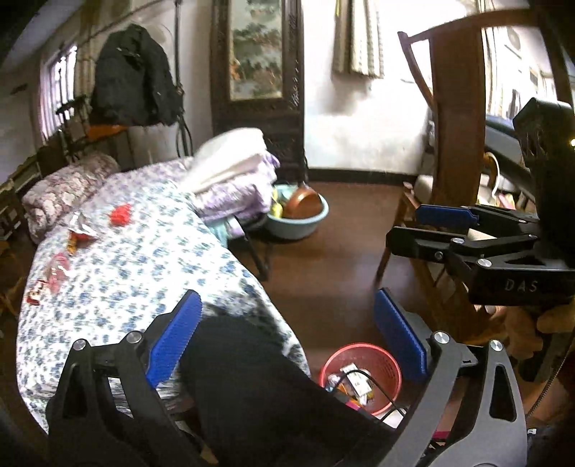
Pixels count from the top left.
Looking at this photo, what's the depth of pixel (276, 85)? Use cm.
Its depth is about 113.7 centimetres.
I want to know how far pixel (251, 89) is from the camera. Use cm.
Roughly 115.3 centimetres.
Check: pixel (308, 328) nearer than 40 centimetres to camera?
no
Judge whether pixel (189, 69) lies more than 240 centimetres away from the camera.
no
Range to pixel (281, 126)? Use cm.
I'd say 127.0 centimetres.
